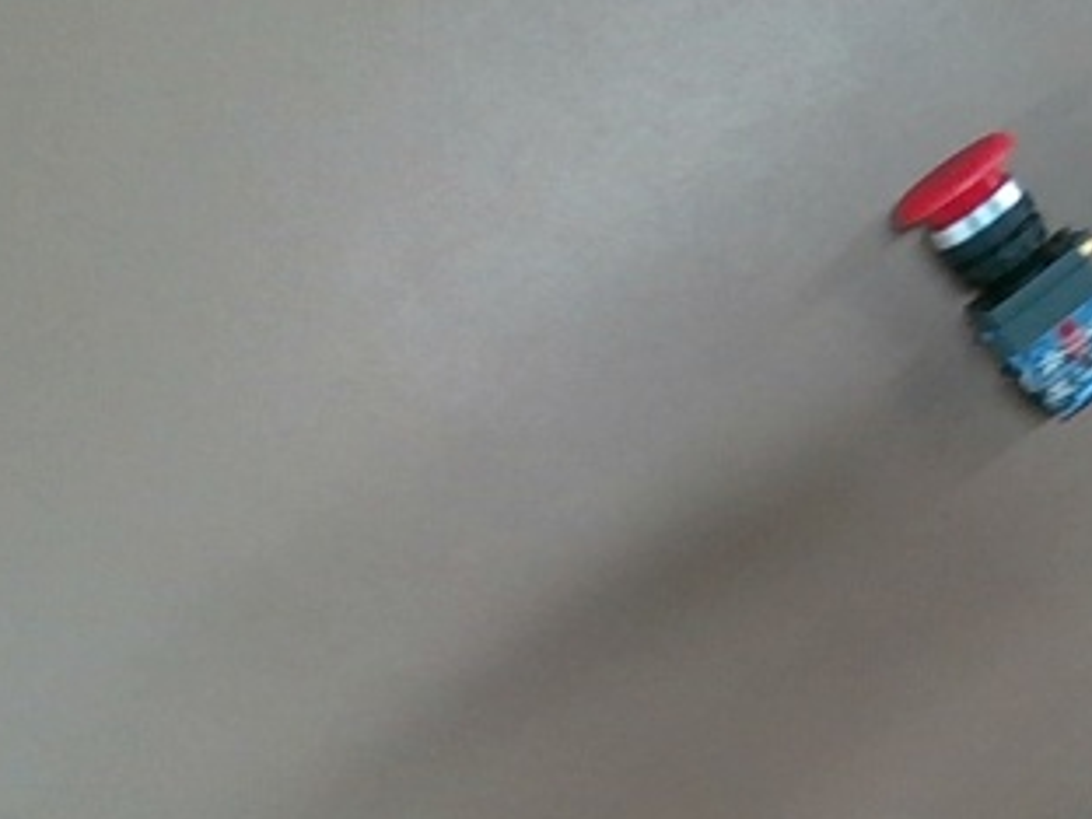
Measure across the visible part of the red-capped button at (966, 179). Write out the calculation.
Real span ≈ 3.7 cm
Edge pixels: (905, 229), (1012, 143)
Span in pixels = √((1012 − 905)² + (229 − 143)²) = 137 px
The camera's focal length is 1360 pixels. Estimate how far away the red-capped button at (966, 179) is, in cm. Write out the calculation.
Distance = focal length × real span ÷ span in pixels = 1360 × 3.7 ÷ 137 = 36.7 cm
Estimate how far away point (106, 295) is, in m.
0.41
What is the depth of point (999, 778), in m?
0.45
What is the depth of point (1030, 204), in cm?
38.2
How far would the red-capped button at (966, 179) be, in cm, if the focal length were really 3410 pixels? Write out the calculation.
Distance = focal length × real span ÷ span in pixels = 3410 × 3.7 ÷ 137 = 92.1 cm
